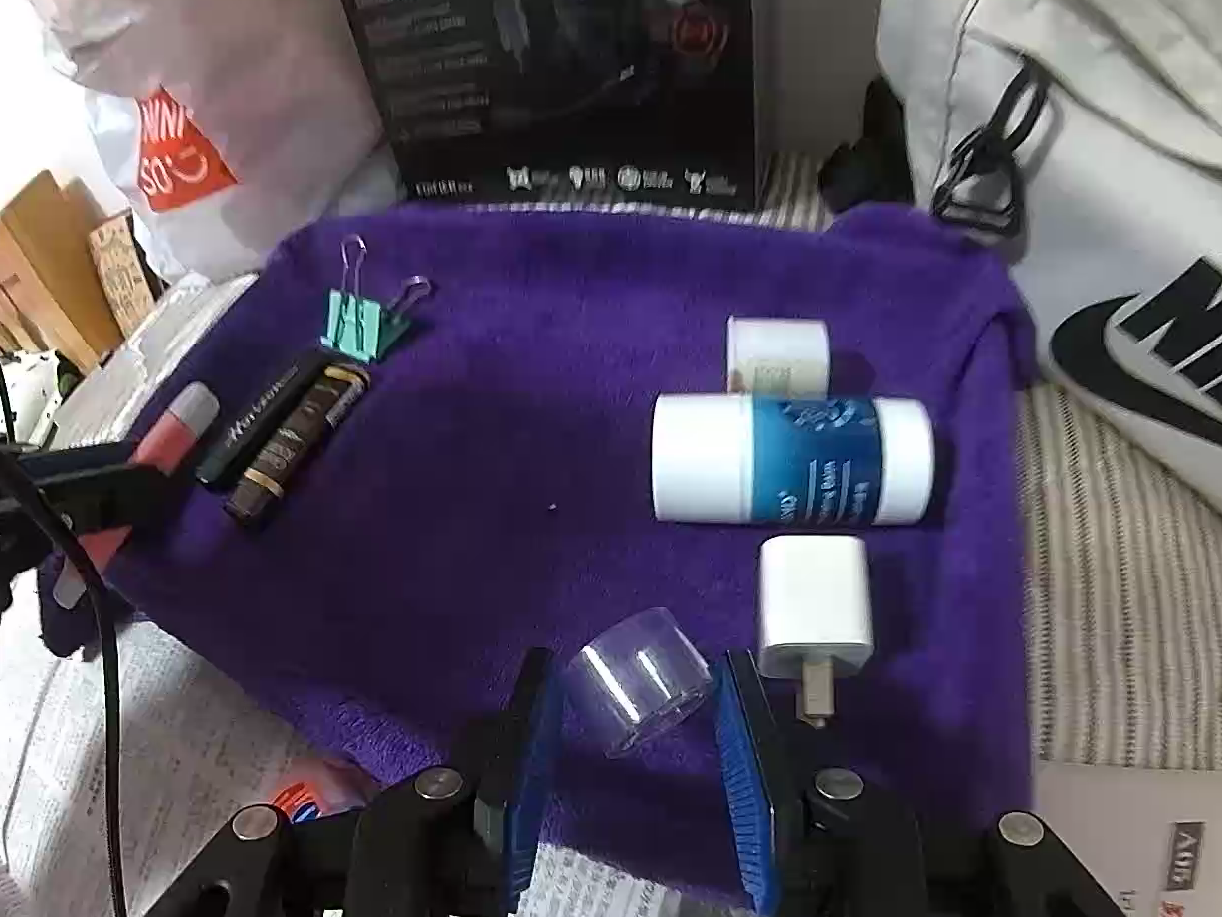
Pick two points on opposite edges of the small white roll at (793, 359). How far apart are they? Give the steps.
Actual size ≈ 3.3 cm
Opposite edges: (726, 356), (830, 361)
Size in pixels = √((830 − 726)² + (361 − 356)²) = 104 px
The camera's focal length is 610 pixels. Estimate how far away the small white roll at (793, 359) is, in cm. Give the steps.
Depth = focal length × actual size / size in pixels = 610 × 3.3 / 104 = 19.4 cm
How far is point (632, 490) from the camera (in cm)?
19.1
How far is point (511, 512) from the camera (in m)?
0.19
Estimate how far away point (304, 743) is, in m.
0.16
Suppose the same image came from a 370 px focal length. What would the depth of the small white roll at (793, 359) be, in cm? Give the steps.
Depth = focal length × actual size / size in pixels = 370 × 3.3 / 104 = 11.7 cm
